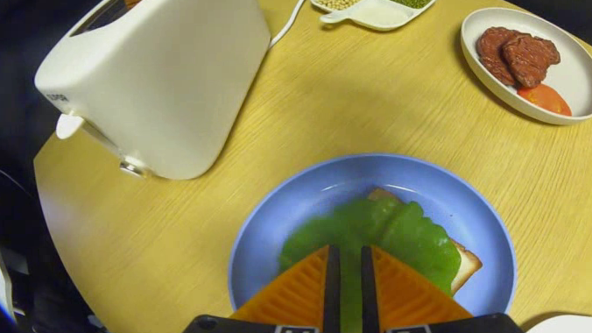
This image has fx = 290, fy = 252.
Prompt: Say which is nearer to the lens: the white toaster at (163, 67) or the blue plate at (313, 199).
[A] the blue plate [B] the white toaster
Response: B

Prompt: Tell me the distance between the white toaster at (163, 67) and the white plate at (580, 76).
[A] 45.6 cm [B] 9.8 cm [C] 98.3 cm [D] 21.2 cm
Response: A

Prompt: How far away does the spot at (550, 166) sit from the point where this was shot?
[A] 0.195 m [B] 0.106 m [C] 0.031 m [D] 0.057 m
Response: A

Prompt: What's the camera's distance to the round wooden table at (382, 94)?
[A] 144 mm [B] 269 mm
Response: B

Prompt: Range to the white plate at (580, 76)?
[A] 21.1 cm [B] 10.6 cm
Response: A

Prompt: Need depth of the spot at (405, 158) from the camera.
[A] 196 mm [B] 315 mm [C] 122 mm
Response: A

